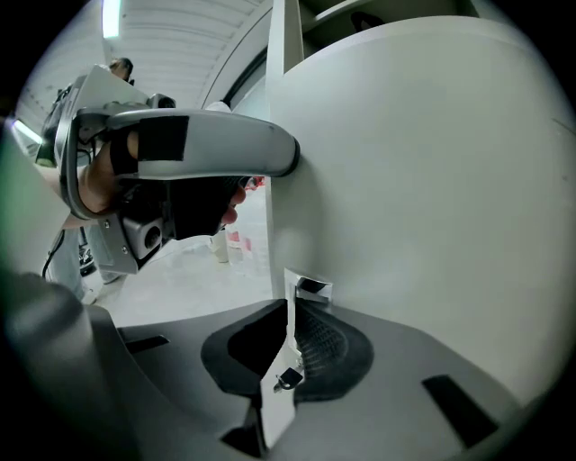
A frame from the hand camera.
Farther one, the point at x=189, y=242 or the point at x=244, y=273? the point at x=189, y=242
The point at x=324, y=121 — depth? 7.9 centimeters
Does the gap between the lens and the point at x=181, y=263 exceed 40 centimeters? yep
I need to know which is nearer the camera, the point at x=186, y=312 or the point at x=184, y=290. the point at x=186, y=312
What's the camera depth reading for the point at x=182, y=256? 100.0 centimeters
Between the point at x=182, y=256 and the point at x=324, y=121, how far is it? 136.0 centimeters
How distant is the point at x=181, y=263 from the point at x=244, y=273? 59.9 centimeters
